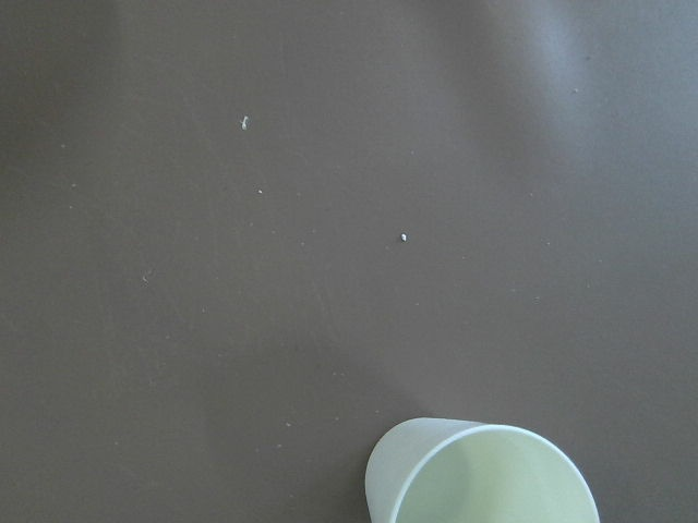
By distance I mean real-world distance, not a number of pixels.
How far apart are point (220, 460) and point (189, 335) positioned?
60 millimetres

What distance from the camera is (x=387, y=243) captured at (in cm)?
26.3

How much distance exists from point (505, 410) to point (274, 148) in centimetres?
18.0

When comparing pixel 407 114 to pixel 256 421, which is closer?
pixel 256 421

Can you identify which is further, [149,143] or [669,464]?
[669,464]

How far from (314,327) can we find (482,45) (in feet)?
0.615

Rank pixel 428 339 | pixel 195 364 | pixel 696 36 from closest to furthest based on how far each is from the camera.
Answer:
pixel 195 364 < pixel 428 339 < pixel 696 36

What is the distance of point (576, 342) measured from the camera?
0.274 meters

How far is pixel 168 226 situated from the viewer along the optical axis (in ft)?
0.803

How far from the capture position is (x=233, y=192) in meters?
0.253

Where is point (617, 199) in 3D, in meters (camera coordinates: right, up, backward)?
(0.155, 0.037, -0.292)

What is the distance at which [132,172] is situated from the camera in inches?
9.65

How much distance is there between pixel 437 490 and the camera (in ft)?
0.806

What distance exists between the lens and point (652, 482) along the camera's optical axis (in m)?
0.270

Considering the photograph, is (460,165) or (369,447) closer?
(369,447)

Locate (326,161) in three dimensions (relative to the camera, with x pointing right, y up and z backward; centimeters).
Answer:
(-1.2, 5.3, -26.4)

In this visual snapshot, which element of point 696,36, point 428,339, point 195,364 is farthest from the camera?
point 696,36

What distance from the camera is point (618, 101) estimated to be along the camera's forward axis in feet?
0.992

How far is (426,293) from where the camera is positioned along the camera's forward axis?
26.3cm

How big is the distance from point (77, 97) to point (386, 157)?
0.155 m

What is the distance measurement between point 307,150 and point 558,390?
7.21 inches

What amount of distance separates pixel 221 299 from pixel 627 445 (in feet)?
0.744

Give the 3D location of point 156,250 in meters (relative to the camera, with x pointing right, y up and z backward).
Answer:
(-0.092, 0.007, -0.242)
